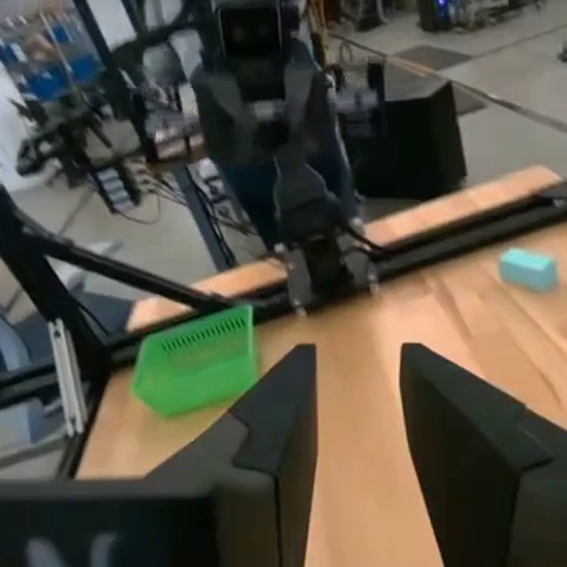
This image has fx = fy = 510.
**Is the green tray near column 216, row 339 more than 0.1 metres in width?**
yes

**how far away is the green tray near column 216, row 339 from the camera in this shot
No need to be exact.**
Roughly 67 centimetres from the viewpoint.

